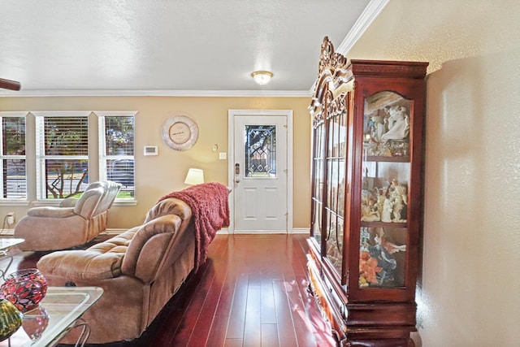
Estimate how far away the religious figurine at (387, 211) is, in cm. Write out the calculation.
Edges: (388, 198), (386, 222)
Physical size ≈ 13.0 cm
Size in pixels = √((388 - 386)² + (222 - 198)²) = 24 px
Focal length ≈ 290 px
Distance = focal length × physical size / size in pixels = 290 × 13.0 / 24 = 157.1 cm
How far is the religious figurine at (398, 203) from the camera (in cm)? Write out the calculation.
Edges: (396, 179), (396, 221)
Physical size ≈ 22.6 cm
Size in pixels = 221 - 179 = 42 px
Distance = focal length × physical size / size in pixels = 290 × 22.6 / 42 = 156.0 cm
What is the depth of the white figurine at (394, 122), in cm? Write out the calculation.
Edges: (403, 106), (393, 140)
Physical size ≈ 18.9 cm
Size in pixels = √((403 - 393)² + (140 - 106)²) = 35 px
Distance = focal length × physical size / size in pixels = 290 × 18.9 / 35 = 156.6 cm
